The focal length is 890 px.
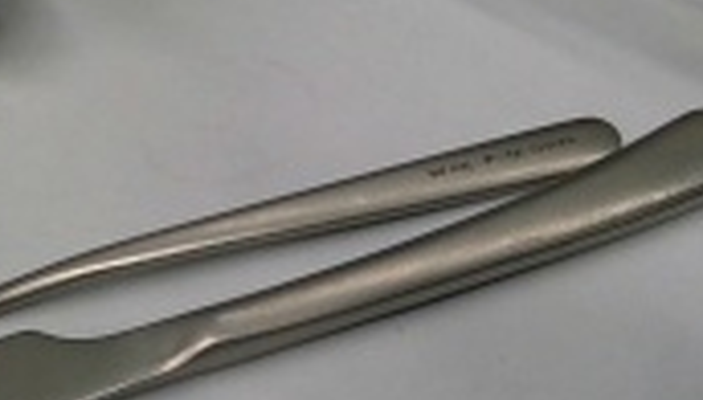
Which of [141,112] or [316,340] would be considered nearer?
[316,340]

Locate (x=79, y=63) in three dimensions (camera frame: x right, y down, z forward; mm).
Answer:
(-66, -33, 213)

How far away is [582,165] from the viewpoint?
0.172 m

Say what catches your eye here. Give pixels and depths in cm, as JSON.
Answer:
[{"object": "fork", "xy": [279, 226], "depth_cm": 17.0}]

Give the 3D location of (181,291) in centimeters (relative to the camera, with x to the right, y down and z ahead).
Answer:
(-3.2, 1.7, 16.5)

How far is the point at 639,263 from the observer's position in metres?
0.157

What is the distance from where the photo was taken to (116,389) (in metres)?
0.148

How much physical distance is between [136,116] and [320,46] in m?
0.045

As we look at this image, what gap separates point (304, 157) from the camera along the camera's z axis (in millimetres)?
183

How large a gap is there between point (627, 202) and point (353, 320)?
5.3 cm

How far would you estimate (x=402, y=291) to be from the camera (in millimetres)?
156

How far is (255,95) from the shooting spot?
19.8 centimetres

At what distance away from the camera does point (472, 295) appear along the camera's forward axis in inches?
6.13

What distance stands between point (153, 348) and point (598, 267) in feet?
0.258

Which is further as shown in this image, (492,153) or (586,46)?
(586,46)

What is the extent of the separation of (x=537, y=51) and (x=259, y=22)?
0.065 meters

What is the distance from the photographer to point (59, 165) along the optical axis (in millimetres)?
190

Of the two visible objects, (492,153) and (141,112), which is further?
(141,112)
